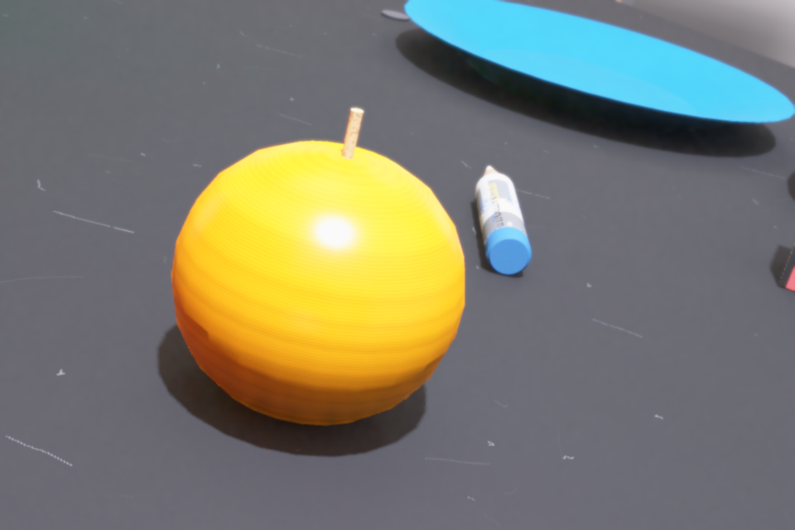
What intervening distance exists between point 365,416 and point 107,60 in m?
0.283

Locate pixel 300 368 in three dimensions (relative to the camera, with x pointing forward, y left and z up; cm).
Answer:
(20.5, 1.9, -2.0)

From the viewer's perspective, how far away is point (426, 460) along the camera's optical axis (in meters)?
0.231

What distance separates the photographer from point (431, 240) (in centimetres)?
21.3

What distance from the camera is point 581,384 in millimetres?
280

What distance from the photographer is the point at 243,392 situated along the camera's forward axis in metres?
0.215

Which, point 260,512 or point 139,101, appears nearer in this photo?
point 260,512

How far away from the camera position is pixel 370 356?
0.677 ft

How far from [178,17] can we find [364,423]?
36.6 cm

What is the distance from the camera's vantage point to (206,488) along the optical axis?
206 mm

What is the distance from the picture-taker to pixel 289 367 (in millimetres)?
205

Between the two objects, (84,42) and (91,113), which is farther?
(84,42)

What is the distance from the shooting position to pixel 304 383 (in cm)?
20.7

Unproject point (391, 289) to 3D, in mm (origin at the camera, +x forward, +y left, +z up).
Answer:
(205, 1, -5)

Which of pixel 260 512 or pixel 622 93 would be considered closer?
pixel 260 512

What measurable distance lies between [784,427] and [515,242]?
0.096 metres

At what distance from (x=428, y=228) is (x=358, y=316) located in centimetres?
2.5

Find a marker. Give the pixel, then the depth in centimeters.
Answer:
(502, 224), 33.8 centimeters
